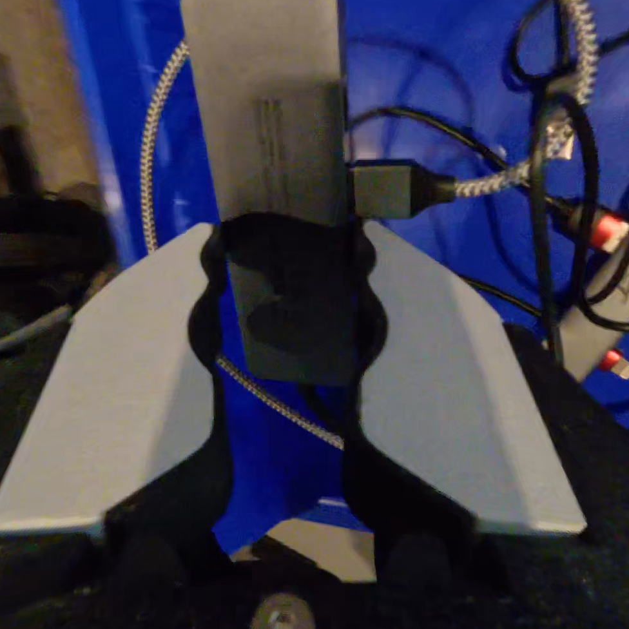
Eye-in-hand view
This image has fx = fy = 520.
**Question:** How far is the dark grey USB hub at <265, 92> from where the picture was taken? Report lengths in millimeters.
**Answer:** 116

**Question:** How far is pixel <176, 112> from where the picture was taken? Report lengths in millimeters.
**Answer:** 183

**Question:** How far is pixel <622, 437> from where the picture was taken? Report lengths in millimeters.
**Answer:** 79

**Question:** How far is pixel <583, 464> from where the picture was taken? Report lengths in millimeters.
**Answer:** 75

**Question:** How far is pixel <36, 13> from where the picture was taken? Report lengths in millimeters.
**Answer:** 1240

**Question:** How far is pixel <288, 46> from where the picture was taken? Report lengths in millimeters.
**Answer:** 110

